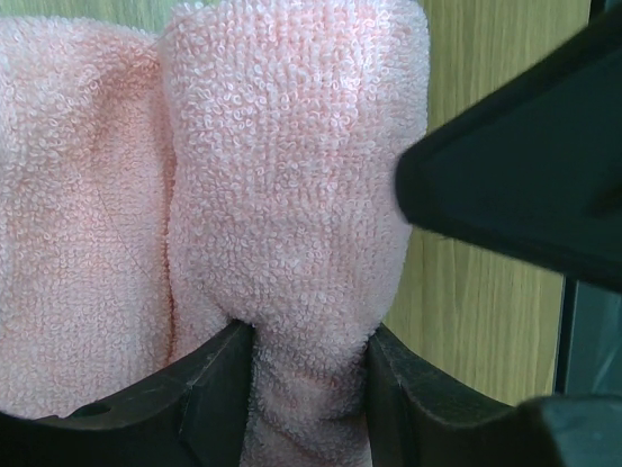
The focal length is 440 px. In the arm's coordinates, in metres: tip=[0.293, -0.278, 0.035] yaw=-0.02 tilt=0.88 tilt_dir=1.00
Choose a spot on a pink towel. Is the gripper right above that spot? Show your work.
Pink towel: at (156, 194)
Spot straight below the gripper: (304, 324)
Error right in the image ≈ -0.041 m
Error up in the image ≈ 0.044 m
Image right, in the arm's axes = (cos(yaw), sin(yaw)) = (cos(-0.02), sin(-0.02)) = (1.000, -0.020)
Image up, in the arm's axes = (-sin(yaw), cos(yaw)) = (0.020, 1.000)
Move = error right · image right + error up · image up = -0.041 · (1.000, -0.020) + 0.044 · (0.020, 1.000) = (-0.040, 0.045) m
New position = tip + move = (0.293, -0.278) + (-0.040, 0.045) = (0.253, -0.233) m
Length of the move = √((-0.040)² + 0.045²) = 0.060 m
Lined up (within 0.02 m)? 0.060 ≥ 0.02, so no
